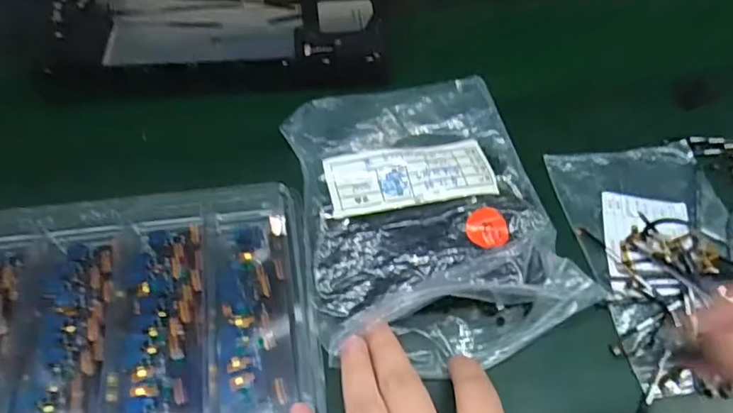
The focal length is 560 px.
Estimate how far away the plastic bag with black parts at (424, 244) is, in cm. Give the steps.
Opposite edges: (395, 90), (446, 378)
Real size ≈ 16.6 cm
Size in pixels = sqrt((446 - 395)^2 + (378 - 90)^2) = 292 px
Depth = focal length * real size / size in pixels = 560 * 16.6 / 292 = 31.8 cm
